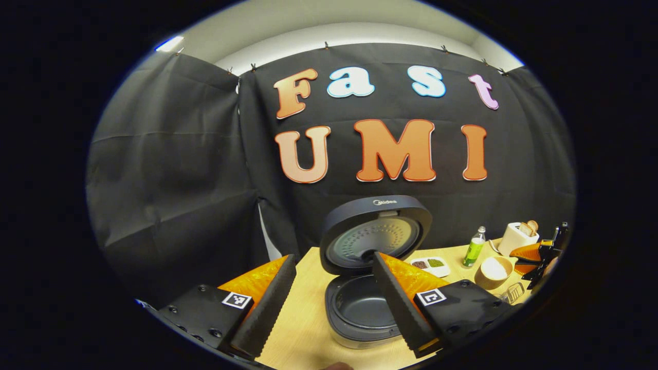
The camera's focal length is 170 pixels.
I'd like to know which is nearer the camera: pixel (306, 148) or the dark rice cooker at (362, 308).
dark rice cooker at (362, 308)
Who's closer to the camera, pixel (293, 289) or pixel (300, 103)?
pixel (293, 289)
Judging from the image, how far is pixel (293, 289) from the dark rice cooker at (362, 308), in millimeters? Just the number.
273
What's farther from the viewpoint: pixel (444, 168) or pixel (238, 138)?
pixel (238, 138)
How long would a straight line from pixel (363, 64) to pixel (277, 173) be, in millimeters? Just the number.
891
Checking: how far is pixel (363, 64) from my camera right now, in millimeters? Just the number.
620
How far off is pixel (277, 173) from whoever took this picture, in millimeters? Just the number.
986
